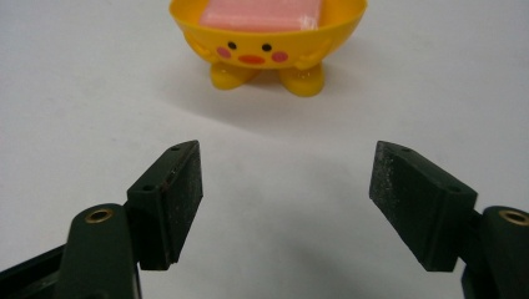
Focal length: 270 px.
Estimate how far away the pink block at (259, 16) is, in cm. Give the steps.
Physical size ~ 7.2 cm
Edges: (202, 16), (318, 16)
Size in pixels = 318 - 202 = 116 px
Distance = focal length * physical size / size in pixels = 270 * 7.2 / 116 = 16.8 cm
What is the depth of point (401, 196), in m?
0.086
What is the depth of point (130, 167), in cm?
18.0
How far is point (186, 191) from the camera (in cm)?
8.7
